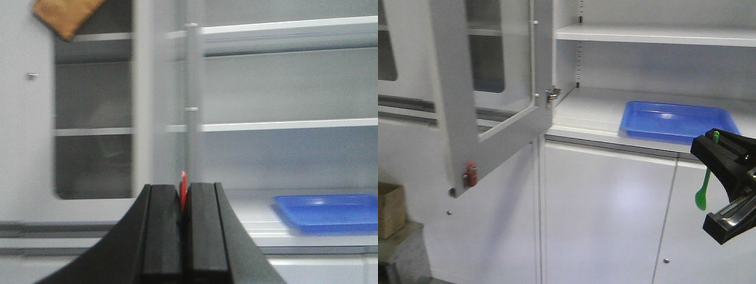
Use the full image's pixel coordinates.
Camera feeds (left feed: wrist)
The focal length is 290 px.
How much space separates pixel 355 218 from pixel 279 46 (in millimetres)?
599

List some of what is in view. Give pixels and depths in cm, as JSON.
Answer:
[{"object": "red spoon", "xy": [183, 188], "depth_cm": 10.8}]

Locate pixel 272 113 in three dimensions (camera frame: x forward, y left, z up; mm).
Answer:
(1134, -353, 64)

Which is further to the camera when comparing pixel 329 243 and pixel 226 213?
pixel 329 243

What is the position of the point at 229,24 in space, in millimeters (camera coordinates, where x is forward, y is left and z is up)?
(1070, -177, 387)

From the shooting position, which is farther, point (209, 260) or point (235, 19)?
point (235, 19)

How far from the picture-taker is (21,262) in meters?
0.779

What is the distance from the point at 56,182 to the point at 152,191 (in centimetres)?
66.0

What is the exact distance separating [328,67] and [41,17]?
3.229 feet

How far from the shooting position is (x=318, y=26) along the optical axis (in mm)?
819

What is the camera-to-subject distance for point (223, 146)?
115.0 centimetres

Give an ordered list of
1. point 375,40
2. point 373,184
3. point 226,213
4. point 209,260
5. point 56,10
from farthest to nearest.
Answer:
1. point 373,184
2. point 375,40
3. point 56,10
4. point 226,213
5. point 209,260

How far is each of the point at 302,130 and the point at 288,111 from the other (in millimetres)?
88

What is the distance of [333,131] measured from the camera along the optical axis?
1113 mm

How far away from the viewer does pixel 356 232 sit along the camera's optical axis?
27.29 inches

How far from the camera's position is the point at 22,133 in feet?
2.148

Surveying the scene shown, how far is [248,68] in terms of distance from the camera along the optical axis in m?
1.135

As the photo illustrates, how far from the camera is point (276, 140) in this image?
3.727 feet
